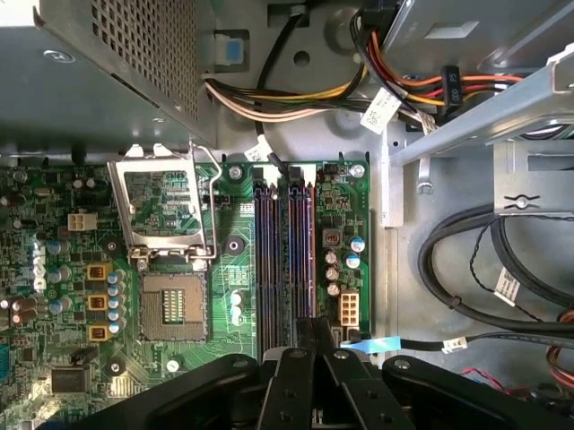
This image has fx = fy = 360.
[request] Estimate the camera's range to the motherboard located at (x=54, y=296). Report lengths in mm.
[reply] 215 mm.
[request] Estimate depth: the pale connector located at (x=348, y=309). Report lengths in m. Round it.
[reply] 0.20 m.
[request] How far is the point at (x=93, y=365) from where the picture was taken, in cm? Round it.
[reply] 22 cm.
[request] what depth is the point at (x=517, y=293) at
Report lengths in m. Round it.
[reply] 0.22 m.
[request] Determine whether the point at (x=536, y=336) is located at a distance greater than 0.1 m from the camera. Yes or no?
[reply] Yes.
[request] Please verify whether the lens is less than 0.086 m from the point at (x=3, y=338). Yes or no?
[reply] No.
